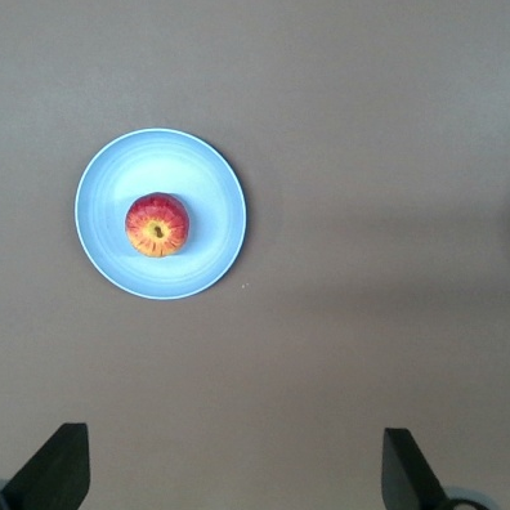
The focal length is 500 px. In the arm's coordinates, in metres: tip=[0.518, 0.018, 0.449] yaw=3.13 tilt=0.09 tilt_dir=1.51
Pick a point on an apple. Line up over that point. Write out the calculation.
Apple: pixel (156, 223)
Going straight down, the gripper lands at: (261, 253)
Gap right in the picture ≈ -0.112 m
Gap up in the picture ≈ 0.045 m
Picture right, in the arm's axes = (cos(yaw), sin(yaw)) = (cos(3.13), sin(3.13)) = (-1.000, 0.012)
Picture up, in the arm's axes = (-sin(yaw), cos(yaw)) = (-0.012, -1.000)
Move = gap right * picture right + gap up * picture up = -0.112 * (-1.000, 0.012) + 0.045 * (-0.012, -1.000) = (0.111, -0.046) m
New position = tip + move = (0.518, 0.018) + (0.111, -0.046) = (0.629, -0.028) m
Distance to move = sqrt(0.111^2 + (-0.046)^2) = 0.120 m
Lined up to begin with (within 0.02 m)? 0.120 >= 0.02, so no
